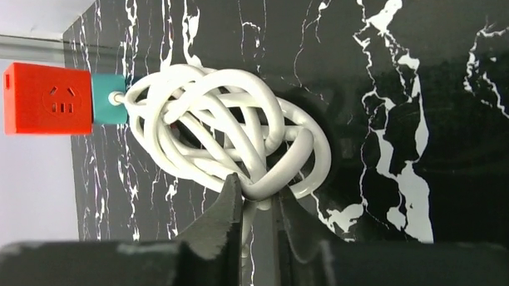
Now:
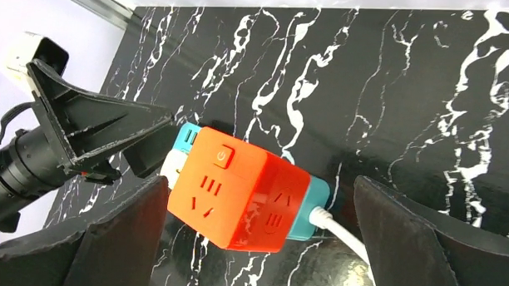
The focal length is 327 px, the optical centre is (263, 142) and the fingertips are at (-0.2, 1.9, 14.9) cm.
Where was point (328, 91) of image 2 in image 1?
[210, 13]
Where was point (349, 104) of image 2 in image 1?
[232, 15]
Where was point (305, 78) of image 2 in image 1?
[188, 14]
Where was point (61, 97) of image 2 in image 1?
out of view
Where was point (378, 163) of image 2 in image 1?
[282, 70]
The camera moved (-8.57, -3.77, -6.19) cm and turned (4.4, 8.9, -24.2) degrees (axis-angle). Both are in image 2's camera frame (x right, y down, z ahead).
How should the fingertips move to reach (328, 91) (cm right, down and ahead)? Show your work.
Match in image 1: (210, 13)
Lens distortion: small
Corrected for the turn = (210, 13) rotated by (-4.4, -8.9, 24.2) degrees = (213, 17)
Parallax in x = 213 − 328 = -115 px
Pixels from centre = 213 − 263 = -50 px
Depth = (focal length × move right − pixels from centre × move ahead) ÷ parallax = (327 × (-8.57) − (-50) × (-6.19)) ÷ (-115) = (-2802.39 − 309.5) ÷ (-115) = -3111.89 ÷ (-115) = 27.1 cm
Right of the camera = (x − centre x) × depth ÷ focal length = (328 − 263) × 27.1 ÷ 327 = 5.4 cm
Down from the camera = (y − centre y) × depth ÷ focal length = (91 − 142) × 27.1 ÷ 327 = -4.2 cm
Offset = (right, down, depth) − fingertips = (5.4, -4.2, 27.1) − (-0.2, 1.9, 14.9) = (5.6, -6.1, 12.2) cm
Between the fingers? no
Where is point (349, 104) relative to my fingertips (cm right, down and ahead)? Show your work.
Match in image 1: (232, 15)
Lens distortion: small
Corrected for the turn = (232, 15) rotated by (-4.4, -8.9, 24.2) degrees = (232, 29)
Parallax in x = 232 − 349 = -117 px
Pixels from centre = 232 − 263 = -31 px
Depth = (focal length × move right − pixels from centre × move ahead) ÷ parallax = (327 × (-8.57) − (-31) × (-6.19)) ÷ (-117) = (-2802.39 − 191.89) ÷ (-117) = -2994.28 ÷ (-117) = 25.6 cm
Right of the camera = (x − centre x) × depth ÷ focal length = (349 − 263) × 25.6 ÷ 327 = 6.7 cm
Down from the camera = (y − centre y) × depth ÷ focal length = (104 − 142) × 25.6 ÷ 327 = -3.0 cm
Offset = (right, down, depth) − fingertips = (6.7, -3.0, 25.6) − (-0.2, 1.9, 14.9) = (6.9, -4.9, 10.7) cm
Between the fingers? no
